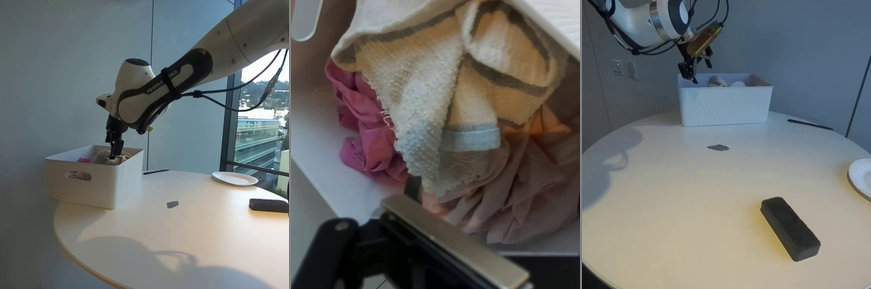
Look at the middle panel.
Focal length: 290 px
Prompt: Give the depth of the point at (346, 21) relative to the camera. A rough figure will do.
Response: roughly 0.38 meters

Prompt: Is the point at (568, 136) located more distant from the camera compared to the point at (329, 267)?
Response: yep

Prompt: Determine whether the point at (449, 225) is located at a distance greater than 0.2 meters from the camera.
Response: nope

